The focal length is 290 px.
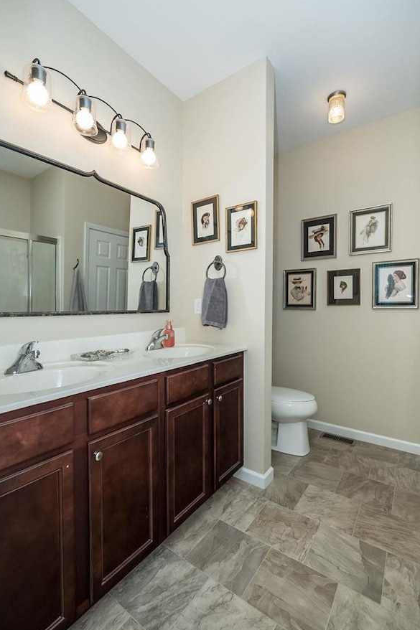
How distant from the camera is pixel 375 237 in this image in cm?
250

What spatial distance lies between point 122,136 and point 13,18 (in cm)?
63

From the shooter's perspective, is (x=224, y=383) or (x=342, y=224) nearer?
(x=224, y=383)

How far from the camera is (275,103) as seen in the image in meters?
2.32

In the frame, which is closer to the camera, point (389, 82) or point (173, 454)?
point (173, 454)

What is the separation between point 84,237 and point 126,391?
37.5 inches

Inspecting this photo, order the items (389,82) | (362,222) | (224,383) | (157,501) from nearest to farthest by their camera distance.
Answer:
1. (157,501)
2. (224,383)
3. (389,82)
4. (362,222)

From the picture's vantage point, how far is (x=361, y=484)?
6.33 feet

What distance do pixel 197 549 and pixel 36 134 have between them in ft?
7.16

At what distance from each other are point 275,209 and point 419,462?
2.55 metres

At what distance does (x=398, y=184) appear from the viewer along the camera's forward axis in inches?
94.9

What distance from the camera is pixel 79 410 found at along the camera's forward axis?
0.98 m

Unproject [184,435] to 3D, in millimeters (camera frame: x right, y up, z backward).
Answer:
(-133, -611, -1432)

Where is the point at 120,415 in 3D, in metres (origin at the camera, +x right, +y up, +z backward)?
(-0.35, -0.40, -1.11)

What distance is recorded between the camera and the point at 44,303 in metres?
1.40

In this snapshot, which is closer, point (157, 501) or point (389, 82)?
point (157, 501)

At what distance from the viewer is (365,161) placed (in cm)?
255

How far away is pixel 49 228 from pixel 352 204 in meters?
2.46

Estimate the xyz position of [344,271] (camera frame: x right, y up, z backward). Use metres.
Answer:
(1.22, 0.39, -2.64)

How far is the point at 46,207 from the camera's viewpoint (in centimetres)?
142

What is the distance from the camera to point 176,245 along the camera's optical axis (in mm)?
2221

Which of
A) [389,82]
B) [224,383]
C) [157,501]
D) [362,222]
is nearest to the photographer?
[157,501]

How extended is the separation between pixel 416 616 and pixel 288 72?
2.98 metres
